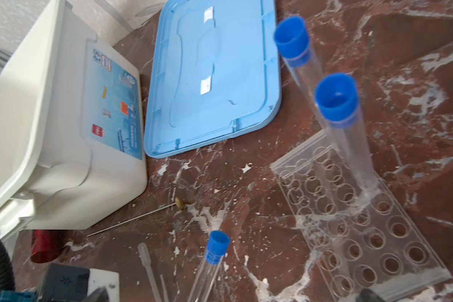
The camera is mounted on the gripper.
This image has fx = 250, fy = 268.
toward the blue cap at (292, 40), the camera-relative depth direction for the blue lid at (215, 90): closer
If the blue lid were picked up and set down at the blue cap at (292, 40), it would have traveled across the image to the right.
